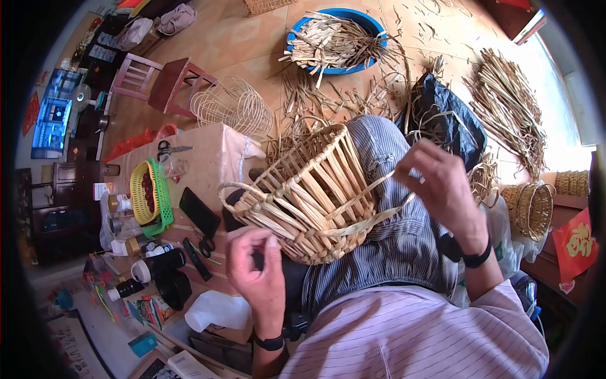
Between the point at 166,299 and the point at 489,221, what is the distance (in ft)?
4.687

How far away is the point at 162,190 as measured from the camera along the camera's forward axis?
1.614 ft

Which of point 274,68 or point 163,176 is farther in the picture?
point 274,68

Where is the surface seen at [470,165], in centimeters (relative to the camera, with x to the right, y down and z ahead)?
(69.0, -12.0, 59.6)

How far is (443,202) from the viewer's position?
0.624 feet

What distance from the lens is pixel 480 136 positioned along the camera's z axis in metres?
0.550

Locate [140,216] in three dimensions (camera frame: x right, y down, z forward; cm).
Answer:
(-58.5, 8.0, 48.5)

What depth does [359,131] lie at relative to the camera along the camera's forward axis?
1.177 feet

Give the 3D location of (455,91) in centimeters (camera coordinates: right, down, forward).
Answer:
(74.4, -51.9, 65.6)

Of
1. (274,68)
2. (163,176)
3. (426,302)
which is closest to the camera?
(426,302)

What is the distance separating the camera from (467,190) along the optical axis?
18.6 cm

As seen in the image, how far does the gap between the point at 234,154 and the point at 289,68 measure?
0.636 metres

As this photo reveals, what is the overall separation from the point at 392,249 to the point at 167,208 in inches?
25.24

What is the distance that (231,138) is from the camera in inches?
19.52

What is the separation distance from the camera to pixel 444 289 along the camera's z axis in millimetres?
303

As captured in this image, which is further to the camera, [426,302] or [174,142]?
[174,142]

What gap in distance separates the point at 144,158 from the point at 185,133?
0.258 meters

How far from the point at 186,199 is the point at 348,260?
2.067 feet

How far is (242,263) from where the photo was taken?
223mm

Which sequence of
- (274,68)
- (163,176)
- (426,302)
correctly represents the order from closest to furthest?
(426,302)
(163,176)
(274,68)

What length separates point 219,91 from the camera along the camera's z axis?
0.707 meters

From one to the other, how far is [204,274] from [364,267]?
45.6cm

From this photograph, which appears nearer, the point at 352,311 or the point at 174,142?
the point at 352,311
